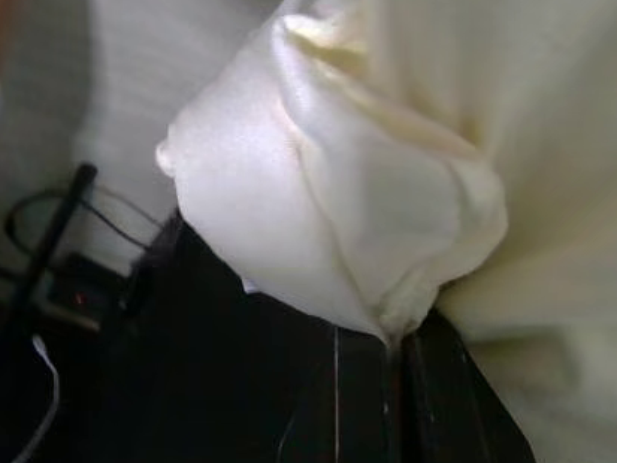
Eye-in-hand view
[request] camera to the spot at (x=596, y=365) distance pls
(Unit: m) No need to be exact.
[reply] Roughly 0.08 meters.
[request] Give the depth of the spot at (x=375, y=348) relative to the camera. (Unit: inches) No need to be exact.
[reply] Maybe 3 inches.
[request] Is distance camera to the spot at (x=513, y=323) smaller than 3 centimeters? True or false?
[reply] false
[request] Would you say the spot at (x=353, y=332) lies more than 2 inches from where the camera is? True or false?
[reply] true
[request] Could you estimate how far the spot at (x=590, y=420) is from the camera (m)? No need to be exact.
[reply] It's 0.09 meters away.
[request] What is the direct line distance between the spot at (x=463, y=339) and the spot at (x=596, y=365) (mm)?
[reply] ~19 millimeters
